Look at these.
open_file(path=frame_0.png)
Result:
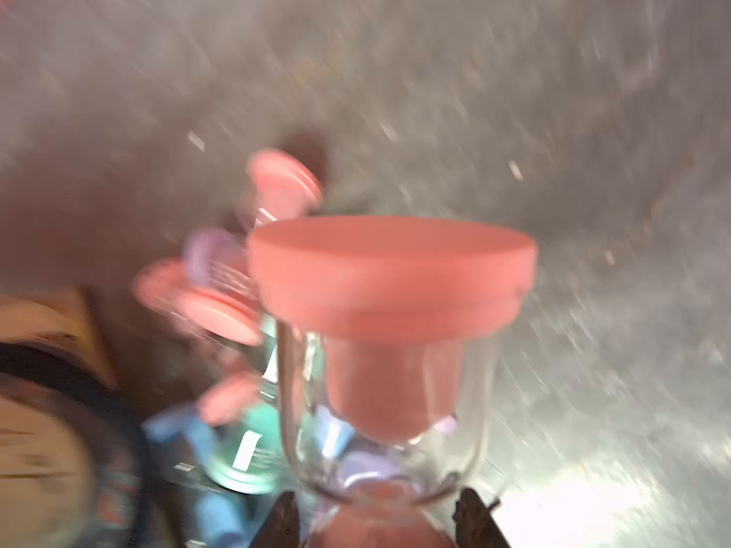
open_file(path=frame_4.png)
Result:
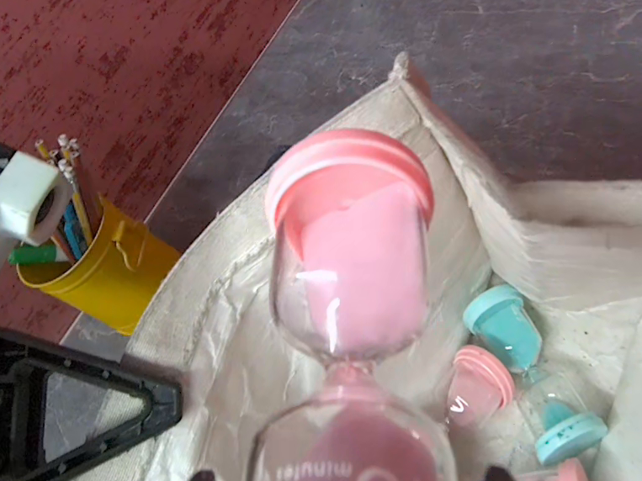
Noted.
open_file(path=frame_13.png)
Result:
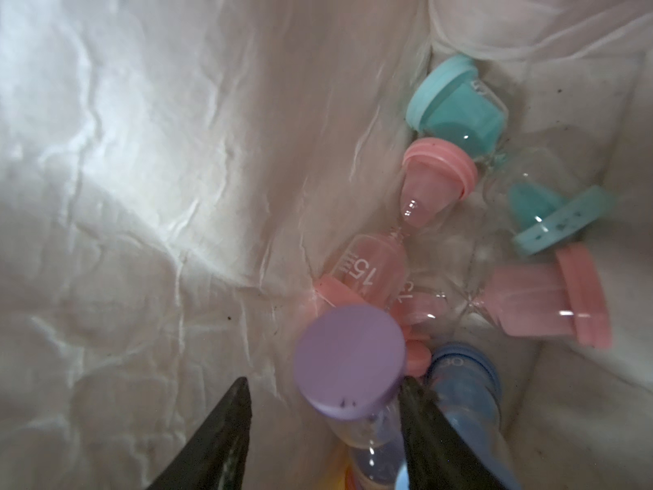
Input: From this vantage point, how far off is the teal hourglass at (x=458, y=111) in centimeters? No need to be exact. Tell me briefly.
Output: It's 15 centimeters away.
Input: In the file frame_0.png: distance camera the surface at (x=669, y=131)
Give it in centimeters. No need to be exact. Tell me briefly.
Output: That's 20 centimeters.
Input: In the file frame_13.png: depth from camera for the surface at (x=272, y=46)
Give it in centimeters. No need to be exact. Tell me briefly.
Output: Maybe 7 centimeters.
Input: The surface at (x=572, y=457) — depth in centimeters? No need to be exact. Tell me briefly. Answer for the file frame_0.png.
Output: It's about 20 centimeters away.
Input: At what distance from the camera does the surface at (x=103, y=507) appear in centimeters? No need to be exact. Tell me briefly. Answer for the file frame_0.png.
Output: About 21 centimeters from the camera.
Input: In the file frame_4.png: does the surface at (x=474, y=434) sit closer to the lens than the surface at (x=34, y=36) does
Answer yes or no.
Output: Yes
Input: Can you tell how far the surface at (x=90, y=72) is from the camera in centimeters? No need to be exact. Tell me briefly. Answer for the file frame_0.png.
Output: Depth: 36 centimeters.
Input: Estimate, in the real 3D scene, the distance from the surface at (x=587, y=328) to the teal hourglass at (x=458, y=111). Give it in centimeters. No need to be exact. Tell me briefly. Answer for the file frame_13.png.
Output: About 11 centimeters, straight-line.
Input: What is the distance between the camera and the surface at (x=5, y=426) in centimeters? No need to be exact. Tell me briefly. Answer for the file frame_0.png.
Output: Looks like 18 centimeters.
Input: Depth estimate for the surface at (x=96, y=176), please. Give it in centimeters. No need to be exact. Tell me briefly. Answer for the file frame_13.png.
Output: Close to 6 centimeters.
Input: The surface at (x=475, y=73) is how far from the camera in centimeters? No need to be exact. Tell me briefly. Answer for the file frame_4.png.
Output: It's 53 centimeters away.
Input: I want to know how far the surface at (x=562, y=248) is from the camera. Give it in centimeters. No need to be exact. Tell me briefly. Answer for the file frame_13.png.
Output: Its depth is about 13 centimeters.
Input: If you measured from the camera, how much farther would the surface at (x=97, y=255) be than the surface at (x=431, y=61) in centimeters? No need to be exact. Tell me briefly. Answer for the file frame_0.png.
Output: By about 10 centimeters.
